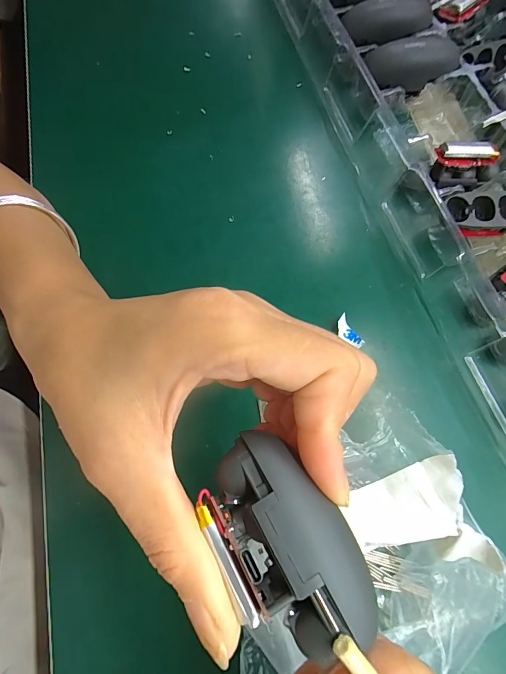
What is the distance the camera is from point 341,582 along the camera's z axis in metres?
0.094

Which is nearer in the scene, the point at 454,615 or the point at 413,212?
the point at 454,615

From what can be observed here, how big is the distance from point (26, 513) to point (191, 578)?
26.4 cm

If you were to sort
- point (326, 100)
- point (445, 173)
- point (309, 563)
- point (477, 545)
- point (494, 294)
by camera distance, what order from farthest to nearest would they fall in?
point (326, 100)
point (445, 173)
point (494, 294)
point (477, 545)
point (309, 563)

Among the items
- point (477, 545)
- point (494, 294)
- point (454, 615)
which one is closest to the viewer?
point (477, 545)

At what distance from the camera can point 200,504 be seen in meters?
0.105

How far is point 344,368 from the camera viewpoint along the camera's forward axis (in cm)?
10.0

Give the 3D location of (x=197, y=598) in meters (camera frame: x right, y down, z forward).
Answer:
(-0.015, 0.072, 0.095)

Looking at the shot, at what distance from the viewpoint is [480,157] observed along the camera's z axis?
0.225 metres

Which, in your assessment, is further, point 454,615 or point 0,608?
point 0,608

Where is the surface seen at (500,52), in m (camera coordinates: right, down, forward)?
(0.184, -0.213, 0.258)

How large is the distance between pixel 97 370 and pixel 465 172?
0.854ft

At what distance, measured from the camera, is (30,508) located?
0.288m

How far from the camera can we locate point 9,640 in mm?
252

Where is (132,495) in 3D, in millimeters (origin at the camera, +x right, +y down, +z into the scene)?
(-35, 46, 101)

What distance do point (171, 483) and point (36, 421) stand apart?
31.8cm

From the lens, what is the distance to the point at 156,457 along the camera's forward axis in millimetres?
103

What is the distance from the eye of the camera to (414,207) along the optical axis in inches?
9.61

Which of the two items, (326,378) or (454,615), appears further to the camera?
(454,615)

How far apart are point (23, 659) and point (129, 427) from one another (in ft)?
0.941

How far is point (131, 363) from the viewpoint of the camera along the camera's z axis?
0.351 feet

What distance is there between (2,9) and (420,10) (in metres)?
1.484
